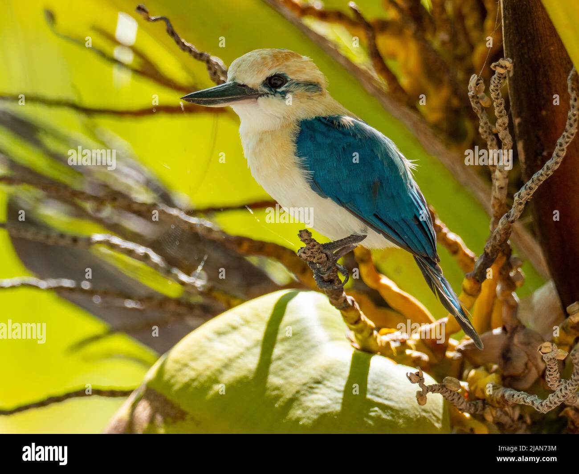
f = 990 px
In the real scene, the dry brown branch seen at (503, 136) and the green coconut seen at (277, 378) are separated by sixteen centimetres, point to point.
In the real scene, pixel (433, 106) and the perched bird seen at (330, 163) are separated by thirteen centimetres, point to point.
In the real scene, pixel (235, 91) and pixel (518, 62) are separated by fourteen centimetres, point to point.
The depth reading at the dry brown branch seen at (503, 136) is forty-seven centimetres.
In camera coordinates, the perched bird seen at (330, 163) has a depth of fifty-one centimetres.
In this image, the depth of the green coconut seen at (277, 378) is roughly fifty centimetres.
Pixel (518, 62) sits forty-eight centimetres from the camera.
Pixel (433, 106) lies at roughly sixty-two centimetres from the camera.
